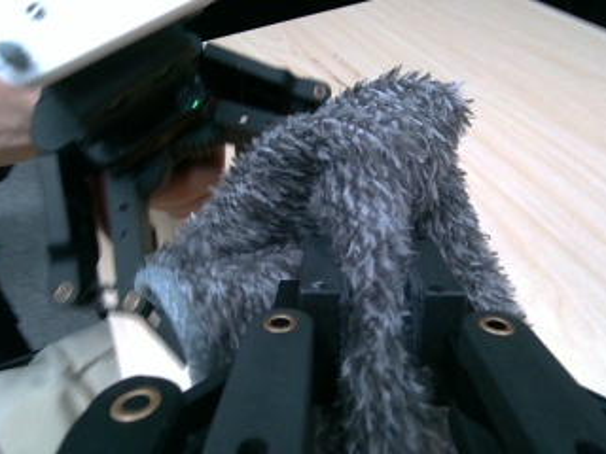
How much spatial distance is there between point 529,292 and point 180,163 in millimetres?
218

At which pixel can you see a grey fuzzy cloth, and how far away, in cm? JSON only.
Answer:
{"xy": [368, 161], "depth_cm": 8.3}

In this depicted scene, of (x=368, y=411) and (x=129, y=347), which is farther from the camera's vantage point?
(x=129, y=347)

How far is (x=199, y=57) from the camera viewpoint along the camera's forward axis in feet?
0.515

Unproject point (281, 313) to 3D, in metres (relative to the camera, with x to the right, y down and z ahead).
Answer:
(-0.004, 0.015, 0.071)

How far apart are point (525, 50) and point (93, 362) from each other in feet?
1.761

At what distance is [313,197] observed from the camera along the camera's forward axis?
8.8 centimetres

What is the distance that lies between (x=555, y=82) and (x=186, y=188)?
0.403m

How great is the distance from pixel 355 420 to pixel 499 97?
1.336 feet

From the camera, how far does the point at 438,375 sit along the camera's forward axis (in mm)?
76

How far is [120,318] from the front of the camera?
258 millimetres

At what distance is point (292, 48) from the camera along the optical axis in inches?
19.33

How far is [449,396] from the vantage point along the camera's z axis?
0.073 m

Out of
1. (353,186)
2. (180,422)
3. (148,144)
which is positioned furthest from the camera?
(148,144)

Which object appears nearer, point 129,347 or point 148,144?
point 148,144

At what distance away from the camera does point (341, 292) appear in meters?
0.074

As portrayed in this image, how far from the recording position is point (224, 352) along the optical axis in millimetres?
86

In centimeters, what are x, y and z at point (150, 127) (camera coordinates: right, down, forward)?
(-5.5, -3.6, 15.1)
